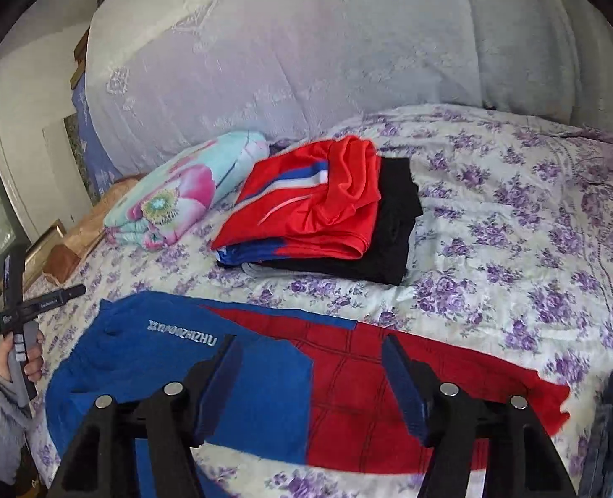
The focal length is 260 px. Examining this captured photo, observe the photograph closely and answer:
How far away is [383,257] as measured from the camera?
279 millimetres

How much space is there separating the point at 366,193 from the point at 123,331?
0.398m

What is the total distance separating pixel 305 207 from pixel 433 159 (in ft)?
0.977

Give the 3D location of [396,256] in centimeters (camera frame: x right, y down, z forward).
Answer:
(10.2, 0.7, 28.1)

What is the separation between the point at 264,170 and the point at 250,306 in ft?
0.697

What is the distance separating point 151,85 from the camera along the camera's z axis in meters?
0.670

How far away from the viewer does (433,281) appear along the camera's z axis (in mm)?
283

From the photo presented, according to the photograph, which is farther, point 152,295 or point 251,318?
point 152,295

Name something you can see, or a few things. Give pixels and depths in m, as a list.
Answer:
- pants (164, 363): 0.257 m

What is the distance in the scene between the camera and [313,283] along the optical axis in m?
0.325

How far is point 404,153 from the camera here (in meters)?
0.462

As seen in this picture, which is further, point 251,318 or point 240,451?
point 251,318

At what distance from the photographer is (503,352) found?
0.614ft

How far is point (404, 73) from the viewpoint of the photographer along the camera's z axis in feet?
1.412

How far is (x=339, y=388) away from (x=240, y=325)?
14.3 centimetres

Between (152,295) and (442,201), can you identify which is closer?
(152,295)

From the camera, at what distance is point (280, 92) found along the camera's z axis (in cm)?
61.0

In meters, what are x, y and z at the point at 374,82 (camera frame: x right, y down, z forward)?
(0.147, -0.378, 0.479)
